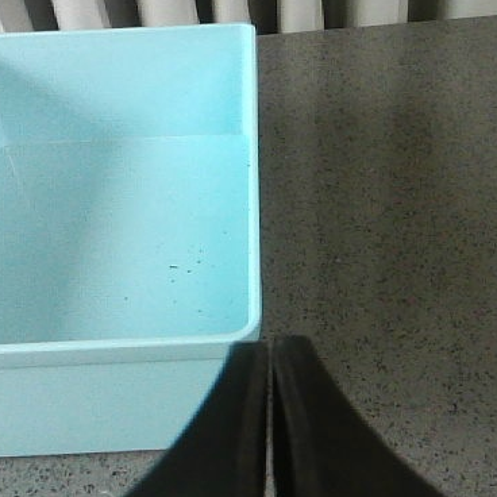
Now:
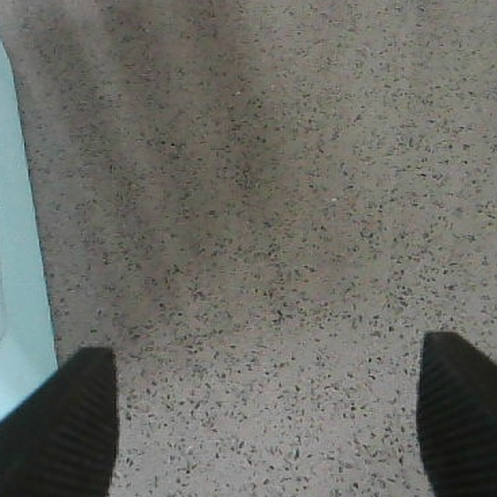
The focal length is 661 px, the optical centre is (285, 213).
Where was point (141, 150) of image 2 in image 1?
[349, 232]
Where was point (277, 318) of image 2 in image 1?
[452, 409]
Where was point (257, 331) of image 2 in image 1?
[432, 415]
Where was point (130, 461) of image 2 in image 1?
hidden
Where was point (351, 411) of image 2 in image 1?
out of view
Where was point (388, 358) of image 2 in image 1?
out of view
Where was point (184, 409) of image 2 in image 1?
hidden
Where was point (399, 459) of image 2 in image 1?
out of view
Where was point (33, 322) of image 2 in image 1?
hidden
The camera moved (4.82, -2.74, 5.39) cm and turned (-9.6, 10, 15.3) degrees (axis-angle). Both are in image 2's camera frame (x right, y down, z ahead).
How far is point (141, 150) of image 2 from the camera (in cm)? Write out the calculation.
In image 1: (349, 232)
Lens distortion: small
Without the rotation = (349, 232) rotated by (9.6, -10, -15.3) degrees = (222, 119)
Shift in x = 222 - 141 = 81 px
Pixels from centre = 222 - 285 = -63 px
Depth = (focal length · move right - pixels from centre · move ahead) / shift = (661 · 4.82 - (-63) · 5.39) / 81 = (3186.02 - (-339.57)) / 81 = 3525.59 / 81 = 43.5 cm
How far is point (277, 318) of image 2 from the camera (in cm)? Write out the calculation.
In image 1: (452, 409)
Lens distortion: small
Without the rotation = (452, 409) rotated by (9.6, -10, -15.3) degrees = (360, 257)
Shift in x = 360 - 277 = 83 px
Pixels from centre = 360 - 285 = 75 px
Depth = (focal length · move right - pixels from centre · move ahead) / shift = (661 · 4.82 - 75 · 5.39) / 83 = (3186.02 - 404.25) / 83 = 2781.77 / 83 = 33.5 cm
